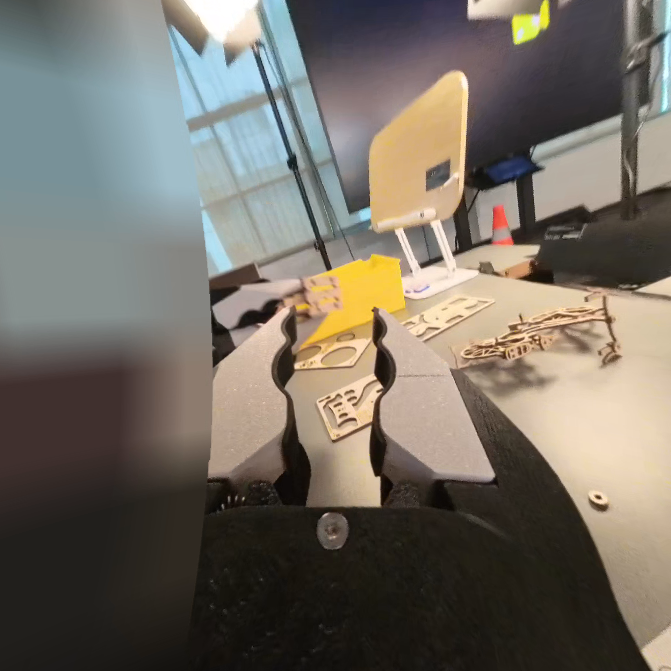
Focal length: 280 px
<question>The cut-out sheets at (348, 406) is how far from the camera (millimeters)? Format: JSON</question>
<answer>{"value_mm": 354}</answer>
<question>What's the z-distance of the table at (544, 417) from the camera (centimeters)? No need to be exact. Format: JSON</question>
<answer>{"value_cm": 25}</answer>
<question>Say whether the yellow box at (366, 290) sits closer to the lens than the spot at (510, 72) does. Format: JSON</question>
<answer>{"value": true}</answer>
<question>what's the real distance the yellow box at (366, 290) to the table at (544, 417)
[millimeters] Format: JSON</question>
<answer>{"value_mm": 382}</answer>
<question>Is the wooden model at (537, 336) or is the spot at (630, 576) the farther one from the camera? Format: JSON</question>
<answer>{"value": "wooden model at (537, 336)"}</answer>
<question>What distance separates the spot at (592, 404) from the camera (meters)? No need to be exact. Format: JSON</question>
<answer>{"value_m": 0.24}</answer>
